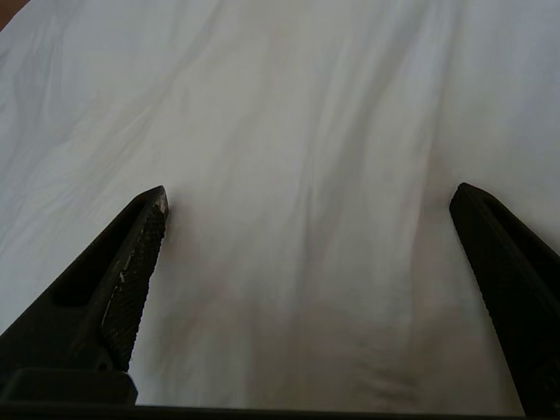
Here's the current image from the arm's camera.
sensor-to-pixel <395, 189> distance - 12.9 centimeters
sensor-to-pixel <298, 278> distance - 13.8 centimeters
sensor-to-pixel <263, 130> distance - 16.1 centimeters
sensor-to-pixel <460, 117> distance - 12.5 centimeters
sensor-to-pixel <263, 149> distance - 15.8 centimeters
